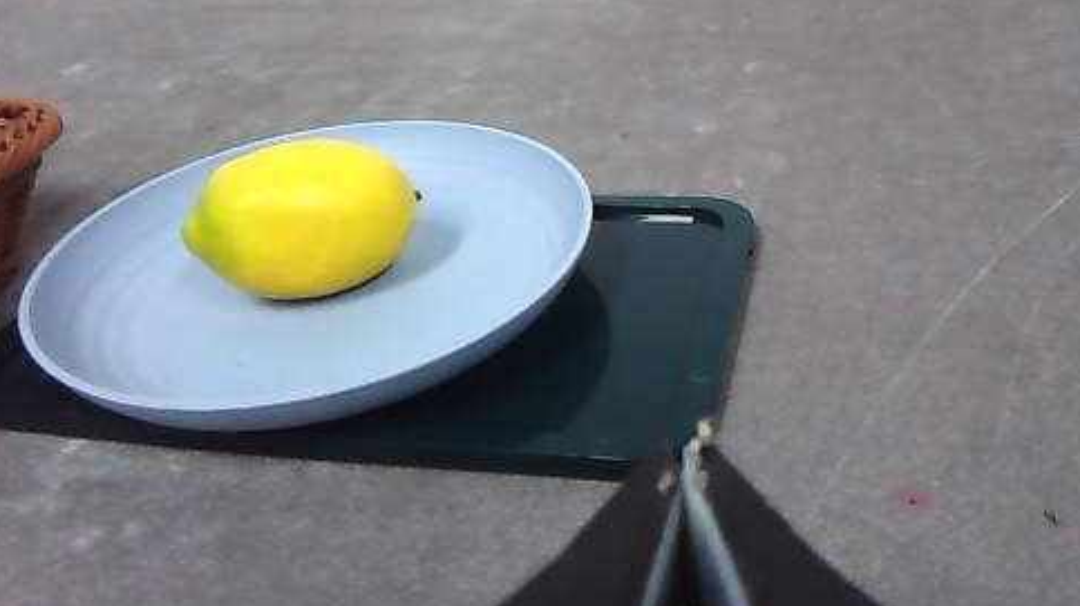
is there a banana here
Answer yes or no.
no
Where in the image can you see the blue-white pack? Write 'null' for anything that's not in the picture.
null
At which pixel can you see a black tray, and how far away, in millimetres? Write 'null' for anything that's not in the picture.
[645, 336], 352 mm
How far back from the lens is the plate seen at [463, 291]? Write 'null' for anything that's not in the picture.
373 mm
At which pixel can you see a lemon, and how far away, in millimetres? Write 'null' for anything that's not in the picture.
[300, 218], 340 mm
